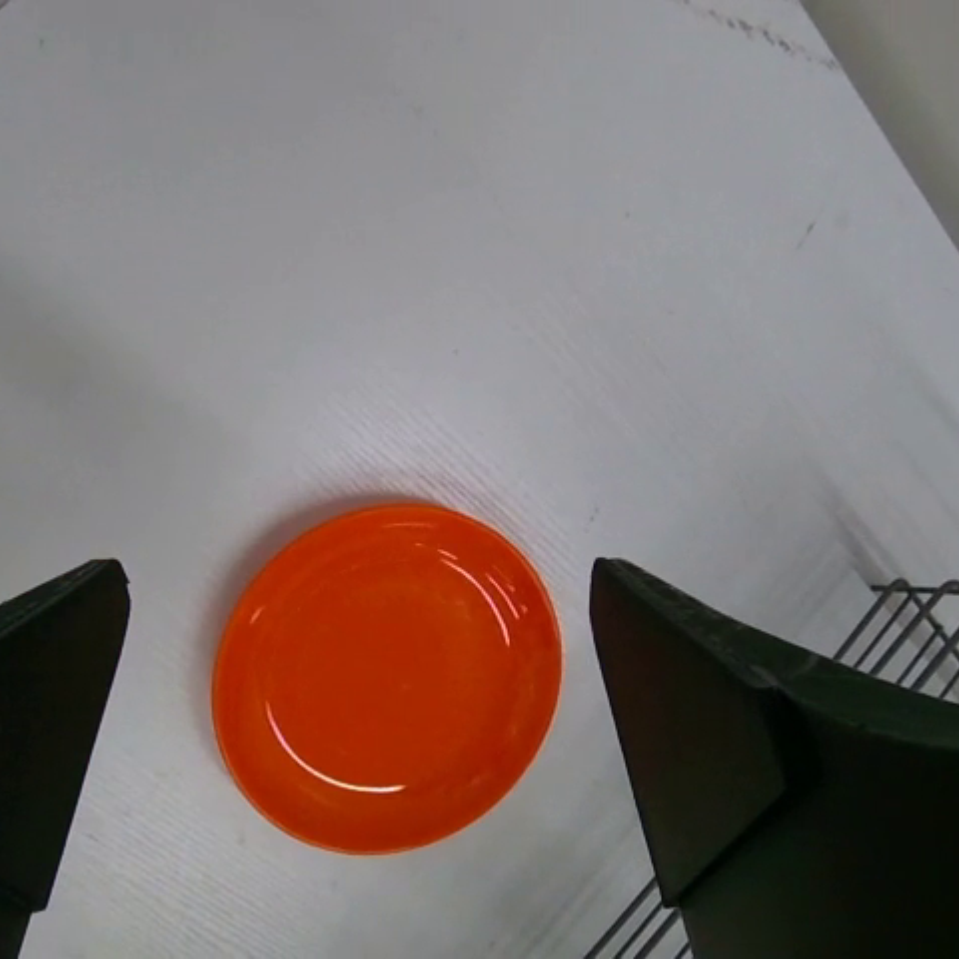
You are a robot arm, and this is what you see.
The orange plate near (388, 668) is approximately 15.1 cm in width.
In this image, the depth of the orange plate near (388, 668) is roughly 33.6 cm.
